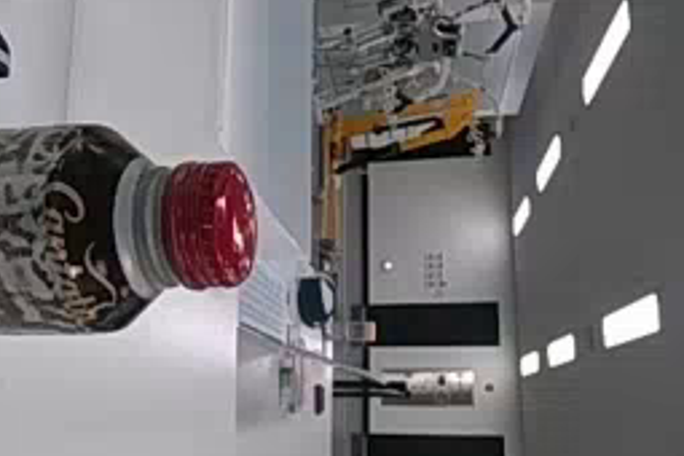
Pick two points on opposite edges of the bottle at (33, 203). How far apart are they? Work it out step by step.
True size ≈ 5.9 cm
Edges: (31, 128), (37, 331)
Size in pixels = √((37 − 31)² + (331 − 128)²) = 203 px
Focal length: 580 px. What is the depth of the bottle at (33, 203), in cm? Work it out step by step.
Distance = focal length × true size ÷ size in pixels = 580 × 5.9 ÷ 203 = 16.9 cm
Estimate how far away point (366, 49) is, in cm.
417.5
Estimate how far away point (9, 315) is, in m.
0.167
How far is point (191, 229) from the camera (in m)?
0.160
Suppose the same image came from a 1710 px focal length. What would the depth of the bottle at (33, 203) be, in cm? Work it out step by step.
Distance = focal length × true size ÷ size in pixels = 1710 × 5.9 ÷ 203 = 49.7 cm
